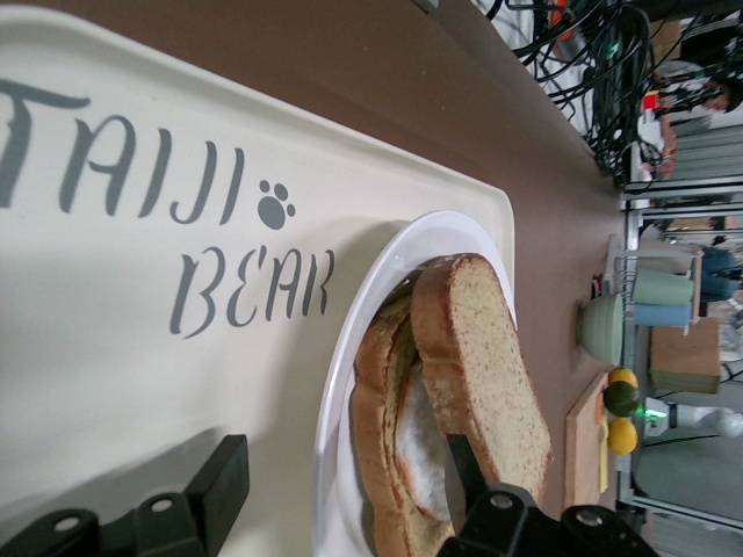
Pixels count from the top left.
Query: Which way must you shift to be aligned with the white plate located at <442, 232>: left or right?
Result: right
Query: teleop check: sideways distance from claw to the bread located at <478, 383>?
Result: right by 2.2 inches
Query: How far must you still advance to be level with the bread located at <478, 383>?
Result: around 1.6 inches
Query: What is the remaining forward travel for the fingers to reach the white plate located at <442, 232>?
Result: around 3.3 inches
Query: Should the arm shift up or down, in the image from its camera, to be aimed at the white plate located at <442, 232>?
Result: up
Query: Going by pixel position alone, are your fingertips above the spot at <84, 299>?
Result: no
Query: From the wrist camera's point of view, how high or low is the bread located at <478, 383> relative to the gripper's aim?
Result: up by 0.5 inches
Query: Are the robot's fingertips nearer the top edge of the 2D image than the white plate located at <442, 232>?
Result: no
